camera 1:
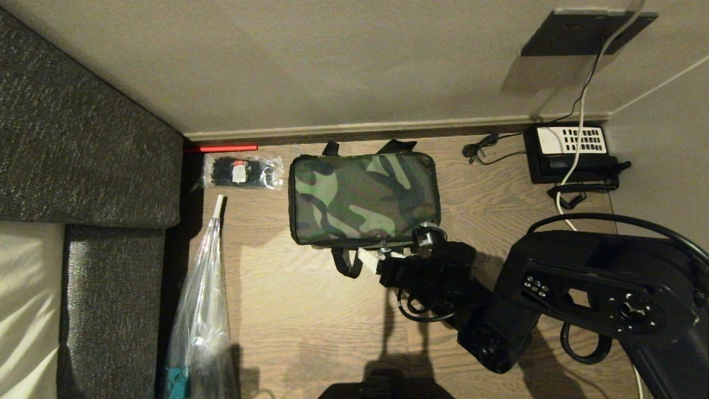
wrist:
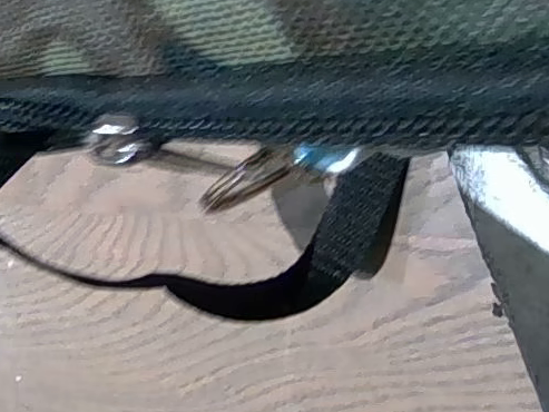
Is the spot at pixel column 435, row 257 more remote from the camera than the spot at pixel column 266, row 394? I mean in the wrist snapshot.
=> No.
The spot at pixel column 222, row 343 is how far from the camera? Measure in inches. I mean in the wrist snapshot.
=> Approx. 13.4 inches.
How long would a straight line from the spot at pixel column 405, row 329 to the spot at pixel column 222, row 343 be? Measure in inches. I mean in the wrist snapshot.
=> Approx. 3.6 inches.
